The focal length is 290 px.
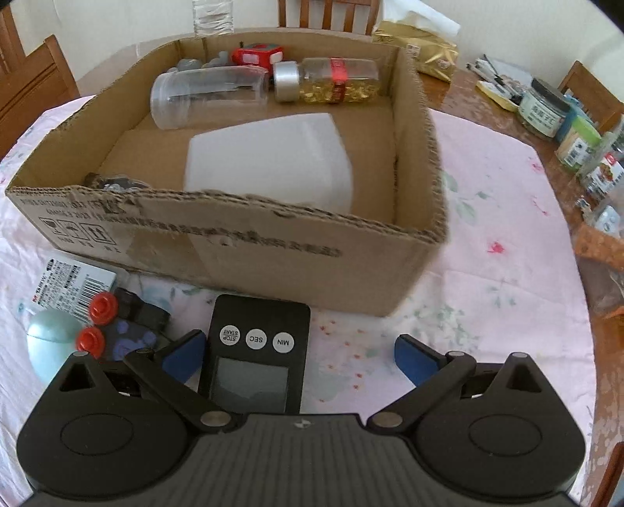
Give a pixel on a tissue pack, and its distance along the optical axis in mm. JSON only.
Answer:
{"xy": [419, 42], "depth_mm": 291}

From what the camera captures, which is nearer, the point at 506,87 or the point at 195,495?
the point at 195,495

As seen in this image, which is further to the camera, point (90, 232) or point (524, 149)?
point (524, 149)

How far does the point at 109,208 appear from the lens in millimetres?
105

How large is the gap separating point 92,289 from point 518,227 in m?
0.319

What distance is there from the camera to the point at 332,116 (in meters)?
0.228

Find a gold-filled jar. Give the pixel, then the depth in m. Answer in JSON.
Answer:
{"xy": [332, 79], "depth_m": 0.207}

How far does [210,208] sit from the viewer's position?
0.092 metres

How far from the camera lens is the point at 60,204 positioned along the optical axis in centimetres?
10.6

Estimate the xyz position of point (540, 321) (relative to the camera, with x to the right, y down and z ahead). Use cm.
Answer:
(17.1, 3.9, 15.3)

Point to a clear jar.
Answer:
[206, 95]

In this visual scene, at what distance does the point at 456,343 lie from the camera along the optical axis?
0.148m

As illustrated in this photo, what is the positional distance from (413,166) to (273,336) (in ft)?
0.367

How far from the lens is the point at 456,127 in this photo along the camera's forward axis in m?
0.255

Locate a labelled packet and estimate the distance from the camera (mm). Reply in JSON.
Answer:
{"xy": [74, 286], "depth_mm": 147}

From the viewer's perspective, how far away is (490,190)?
0.211 m

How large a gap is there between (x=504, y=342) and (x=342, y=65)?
24.5cm

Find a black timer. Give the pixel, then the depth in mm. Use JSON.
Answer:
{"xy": [256, 351], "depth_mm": 126}

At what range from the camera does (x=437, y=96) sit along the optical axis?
0.967 feet

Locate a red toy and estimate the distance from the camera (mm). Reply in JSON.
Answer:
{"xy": [256, 56], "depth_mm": 214}

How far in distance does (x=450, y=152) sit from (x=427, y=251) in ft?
0.658

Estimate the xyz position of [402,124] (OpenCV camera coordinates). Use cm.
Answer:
(7.4, -10.6, 18.9)

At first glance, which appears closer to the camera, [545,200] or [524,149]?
[545,200]
